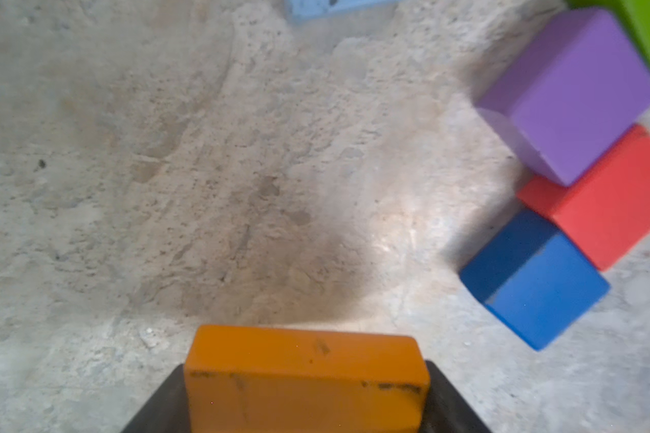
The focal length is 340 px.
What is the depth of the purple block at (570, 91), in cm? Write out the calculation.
Physical size ≈ 3.1 cm
Edge pixels: (526, 47), (617, 138)
Apparent size = √((617 − 526)² + (138 − 47)²) = 129 px
Distance = focal length × physical size ÷ apparent size = 340 × 3.1 ÷ 129 = 8.2 cm
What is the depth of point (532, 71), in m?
0.084
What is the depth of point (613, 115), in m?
0.086
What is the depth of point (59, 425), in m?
0.122
